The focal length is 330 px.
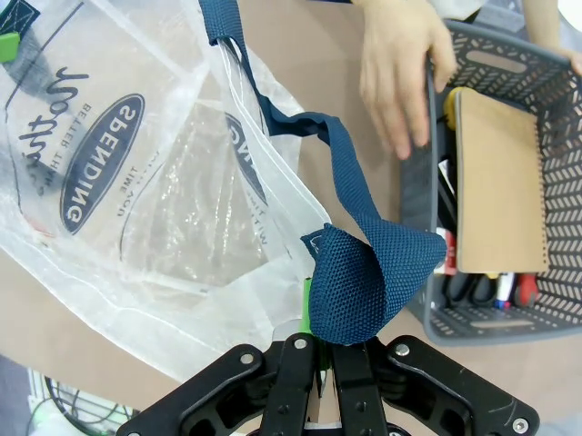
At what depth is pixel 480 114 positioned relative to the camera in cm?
35.3

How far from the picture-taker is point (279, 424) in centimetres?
7.4

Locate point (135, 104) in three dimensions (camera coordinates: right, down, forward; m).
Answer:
(-0.209, -0.157, 0.375)

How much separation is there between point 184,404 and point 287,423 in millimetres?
30

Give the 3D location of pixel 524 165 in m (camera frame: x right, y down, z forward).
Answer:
(0.300, -0.078, 0.358)

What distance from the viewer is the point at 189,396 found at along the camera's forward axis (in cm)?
8.3

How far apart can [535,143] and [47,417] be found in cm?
146.9

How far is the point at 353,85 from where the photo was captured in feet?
1.279

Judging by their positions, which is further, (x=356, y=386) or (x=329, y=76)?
(x=329, y=76)

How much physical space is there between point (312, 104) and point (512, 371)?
1.427 feet

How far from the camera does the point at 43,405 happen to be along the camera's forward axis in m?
0.783

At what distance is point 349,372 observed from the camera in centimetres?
9.3

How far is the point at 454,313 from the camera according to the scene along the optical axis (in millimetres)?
331

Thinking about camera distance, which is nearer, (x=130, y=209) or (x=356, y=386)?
(x=356, y=386)

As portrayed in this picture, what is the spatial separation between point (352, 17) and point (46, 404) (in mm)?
1363

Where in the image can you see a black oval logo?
(101, 163)

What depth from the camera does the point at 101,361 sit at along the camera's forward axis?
1.176ft
